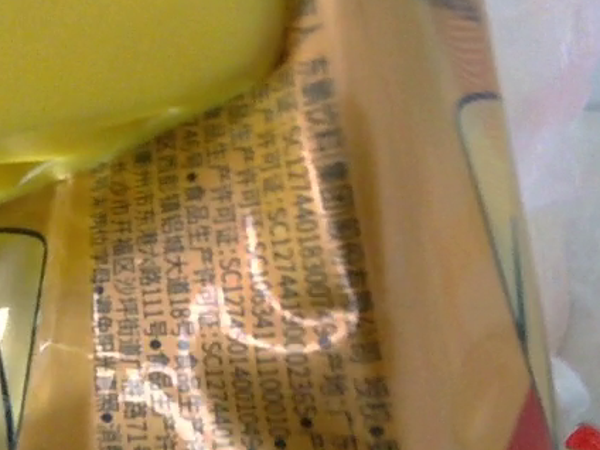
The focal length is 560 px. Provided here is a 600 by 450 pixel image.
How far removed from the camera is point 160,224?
6.4 cm

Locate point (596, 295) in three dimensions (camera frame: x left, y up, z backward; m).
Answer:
(-0.228, -0.054, -0.433)

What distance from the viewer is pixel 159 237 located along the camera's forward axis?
2.50 inches

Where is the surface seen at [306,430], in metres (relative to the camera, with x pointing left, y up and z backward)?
(-0.001, -0.021, -0.056)

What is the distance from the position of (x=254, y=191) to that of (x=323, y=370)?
0.020 meters

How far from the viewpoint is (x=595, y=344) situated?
404 mm

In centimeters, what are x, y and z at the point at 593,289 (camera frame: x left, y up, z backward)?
(-22.8, -5.1, -43.8)

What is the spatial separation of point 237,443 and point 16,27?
44 mm

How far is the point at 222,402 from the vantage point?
0.192 ft

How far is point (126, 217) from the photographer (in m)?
0.065

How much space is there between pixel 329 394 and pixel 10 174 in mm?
37

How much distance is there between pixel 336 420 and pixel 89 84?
39mm

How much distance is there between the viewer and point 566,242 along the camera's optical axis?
18.92 inches

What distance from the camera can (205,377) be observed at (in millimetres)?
59

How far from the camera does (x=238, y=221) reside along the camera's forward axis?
0.061 meters

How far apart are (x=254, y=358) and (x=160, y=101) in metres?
0.028

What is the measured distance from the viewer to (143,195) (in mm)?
65
